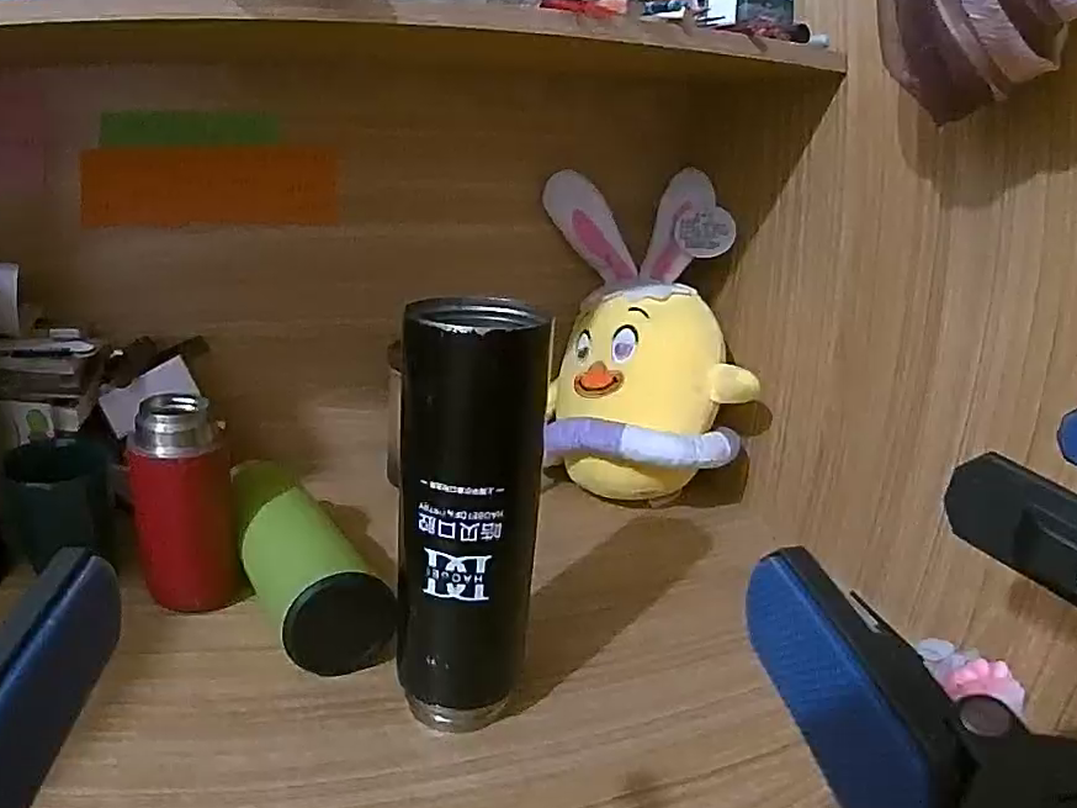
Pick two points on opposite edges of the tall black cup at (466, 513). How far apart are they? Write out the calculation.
True span ≈ 6.0 cm
Edges: (398, 510), (537, 517)
Apparent span = sqrt((537 - 398)^2 + (517 - 510)^2) = 139 px
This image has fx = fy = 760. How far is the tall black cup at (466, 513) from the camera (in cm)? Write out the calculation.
Distance = focal length * true span / apparent span = 760 * 6.0 / 139 = 32.8 cm
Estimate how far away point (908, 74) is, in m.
0.326
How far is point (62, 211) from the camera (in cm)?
54.6
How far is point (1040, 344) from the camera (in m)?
0.316
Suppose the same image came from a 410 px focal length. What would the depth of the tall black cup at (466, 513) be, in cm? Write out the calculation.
Distance = focal length * true span / apparent span = 410 * 6.0 / 139 = 17.7 cm
